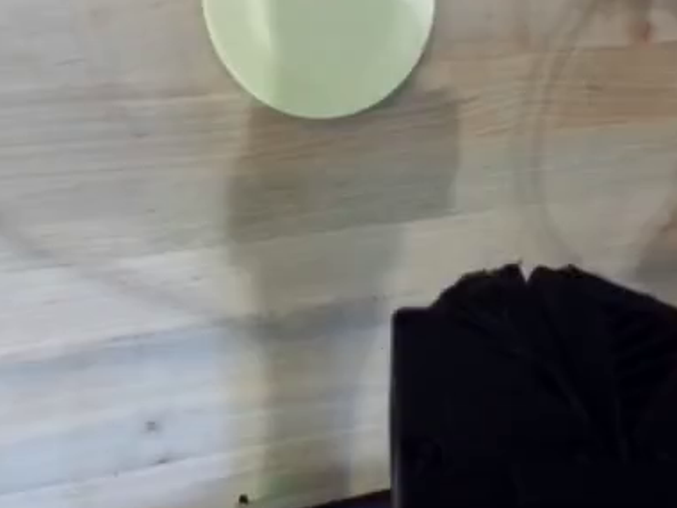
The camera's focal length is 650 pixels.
estimated 3D distance, the surface at column 271, row 20 to the surface at column 107, row 455: 0.271 m
depth to the surface at column 319, row 32: 0.327 m
the surface at column 216, row 6 depth (from camera): 0.315 m
the surface at column 107, row 455 rearward offset from the surface at column 567, row 13: 0.053 m
Distance (the surface at column 567, row 13, the surface at column 216, row 6): 0.190 m
